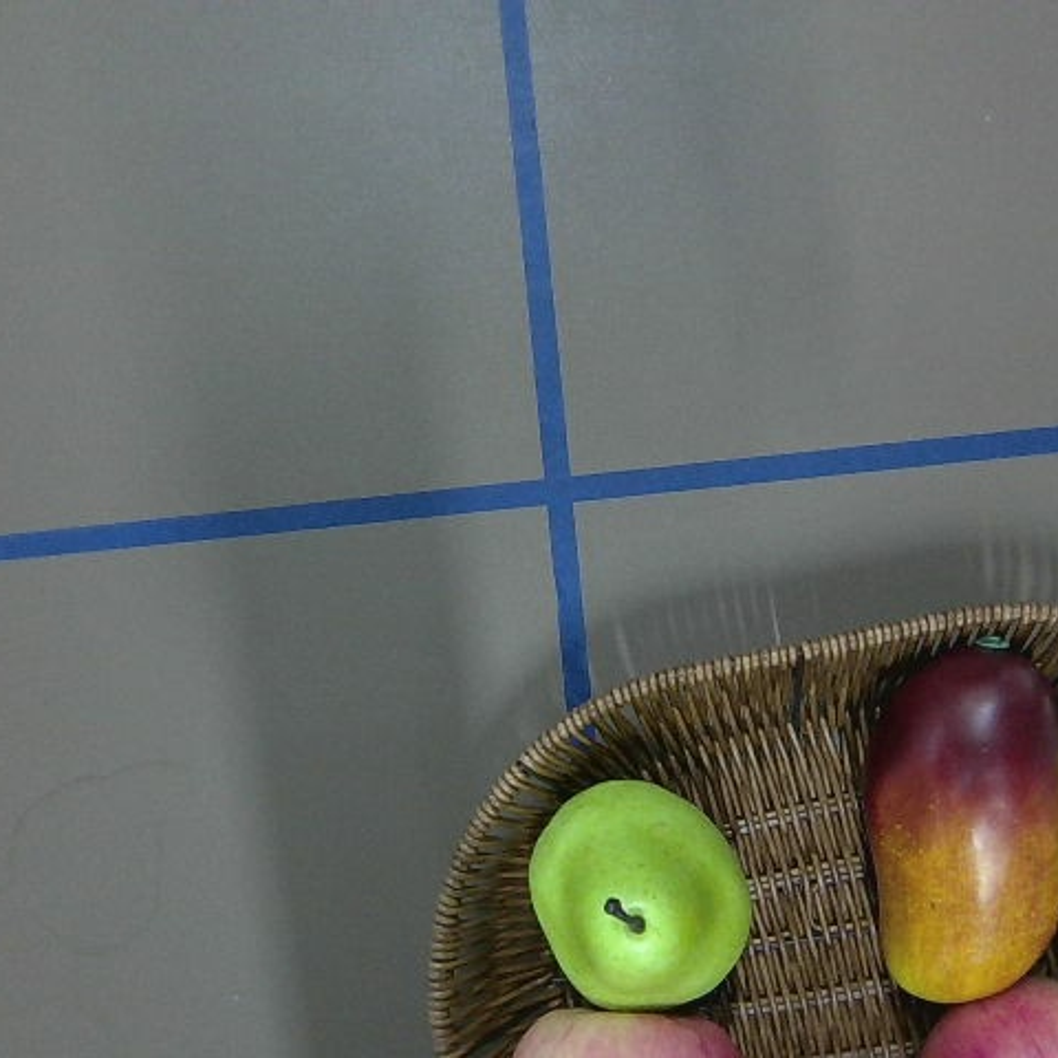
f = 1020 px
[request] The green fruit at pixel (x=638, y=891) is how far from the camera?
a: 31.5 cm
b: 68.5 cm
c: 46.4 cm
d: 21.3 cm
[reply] a: 31.5 cm
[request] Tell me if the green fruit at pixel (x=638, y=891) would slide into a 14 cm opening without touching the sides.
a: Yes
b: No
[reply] a: Yes
